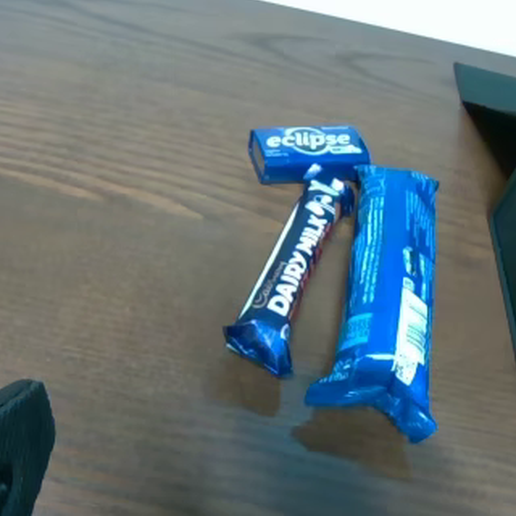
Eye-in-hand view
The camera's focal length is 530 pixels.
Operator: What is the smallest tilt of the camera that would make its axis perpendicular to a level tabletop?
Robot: 42 degrees.
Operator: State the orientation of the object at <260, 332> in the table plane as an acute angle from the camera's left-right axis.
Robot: 70 degrees.
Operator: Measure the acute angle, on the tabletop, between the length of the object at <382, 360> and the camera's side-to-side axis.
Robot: 75 degrees.
